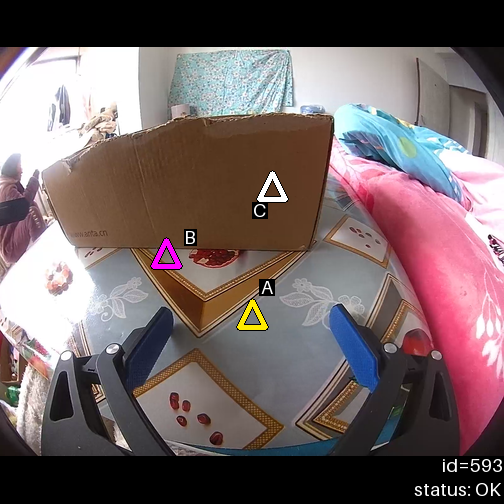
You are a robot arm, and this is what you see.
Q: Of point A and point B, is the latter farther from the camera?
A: Yes.
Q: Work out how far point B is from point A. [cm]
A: Approximately 10.0 cm.
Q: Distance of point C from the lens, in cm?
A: Approximately 12.8 cm.
